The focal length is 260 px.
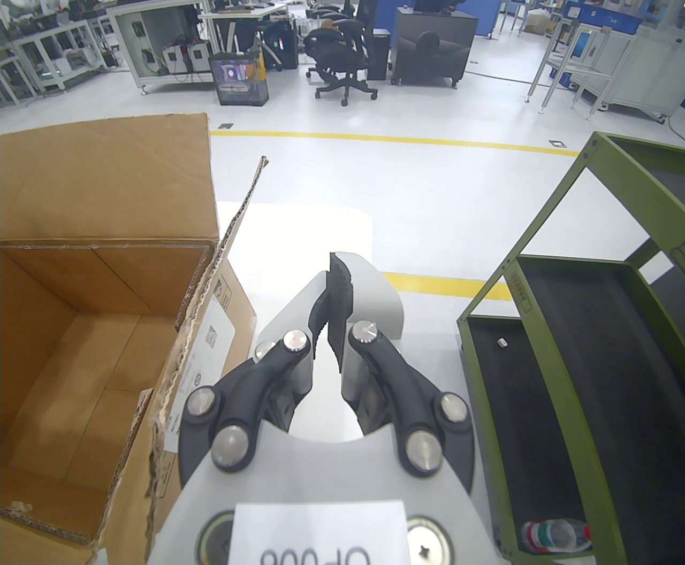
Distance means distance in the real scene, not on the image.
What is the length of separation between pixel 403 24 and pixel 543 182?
2148mm

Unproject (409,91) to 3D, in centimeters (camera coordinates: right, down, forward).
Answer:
(85.8, -199.0, 271.4)

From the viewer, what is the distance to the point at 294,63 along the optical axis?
329.5 centimetres

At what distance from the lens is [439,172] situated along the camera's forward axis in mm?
1766

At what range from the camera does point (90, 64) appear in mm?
3544

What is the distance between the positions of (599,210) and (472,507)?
7.464ft

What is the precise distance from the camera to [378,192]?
1.63m

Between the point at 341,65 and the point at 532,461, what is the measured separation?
301.0cm

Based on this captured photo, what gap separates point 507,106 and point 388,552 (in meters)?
3.52

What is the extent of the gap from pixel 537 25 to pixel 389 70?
4.79 m

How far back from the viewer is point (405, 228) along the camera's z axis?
1.43 metres

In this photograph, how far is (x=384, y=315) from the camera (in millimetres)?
104

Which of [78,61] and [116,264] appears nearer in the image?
[116,264]

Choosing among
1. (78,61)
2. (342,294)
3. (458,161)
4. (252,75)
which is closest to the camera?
(342,294)

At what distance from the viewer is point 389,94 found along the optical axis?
8.732 ft

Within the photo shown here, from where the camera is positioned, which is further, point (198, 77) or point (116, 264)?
point (198, 77)

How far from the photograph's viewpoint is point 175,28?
8.813ft

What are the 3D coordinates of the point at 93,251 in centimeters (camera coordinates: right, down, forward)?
(-27.1, -2.5, 28.3)

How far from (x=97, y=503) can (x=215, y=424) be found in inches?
13.70

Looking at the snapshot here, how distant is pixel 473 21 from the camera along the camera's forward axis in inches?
89.32

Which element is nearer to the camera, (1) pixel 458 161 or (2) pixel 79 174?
(2) pixel 79 174

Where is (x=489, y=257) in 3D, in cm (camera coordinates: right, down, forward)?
(81.3, -8.3, 128.5)

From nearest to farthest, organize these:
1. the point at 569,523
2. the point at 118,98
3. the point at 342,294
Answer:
1. the point at 342,294
2. the point at 569,523
3. the point at 118,98
